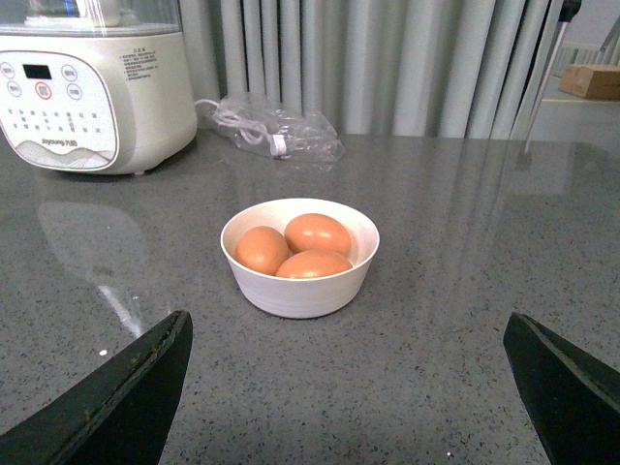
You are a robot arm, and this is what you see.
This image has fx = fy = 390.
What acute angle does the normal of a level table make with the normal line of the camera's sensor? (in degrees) 60
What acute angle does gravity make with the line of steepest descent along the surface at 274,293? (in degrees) 16
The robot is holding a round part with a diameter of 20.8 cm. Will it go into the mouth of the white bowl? No.
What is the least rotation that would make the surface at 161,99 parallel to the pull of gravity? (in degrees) 1
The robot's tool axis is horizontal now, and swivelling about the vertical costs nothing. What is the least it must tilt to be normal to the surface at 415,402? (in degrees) 90
